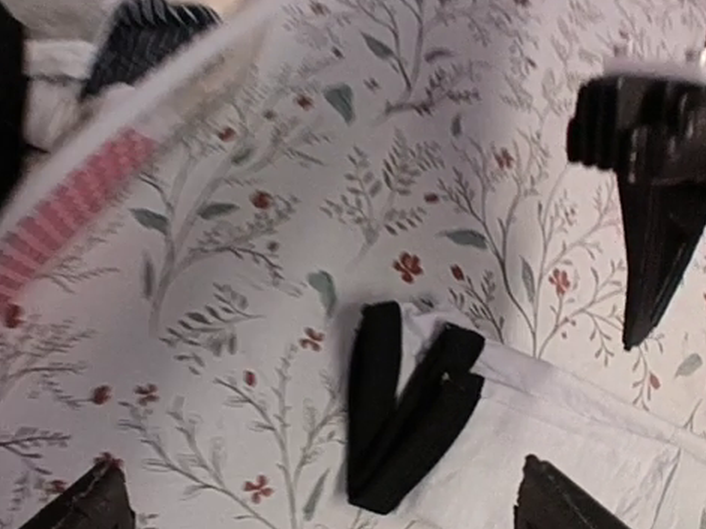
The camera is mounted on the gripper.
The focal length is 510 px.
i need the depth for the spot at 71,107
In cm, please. In this image, the depth of the spot at 71,107 is roughly 22.5cm.
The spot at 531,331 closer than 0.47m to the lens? Yes
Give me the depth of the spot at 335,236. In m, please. From the viewpoint of this photo, the spot at 335,236 is 0.290m away.
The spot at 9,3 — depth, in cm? Measured from the camera, the spot at 9,3 is 18.0cm away.
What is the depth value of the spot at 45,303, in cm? Looking through the camera, the spot at 45,303 is about 25.6cm away.
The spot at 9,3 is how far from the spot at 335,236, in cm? In the real scene, the spot at 335,236 and the spot at 9,3 are separated by 21.4cm, point to point.
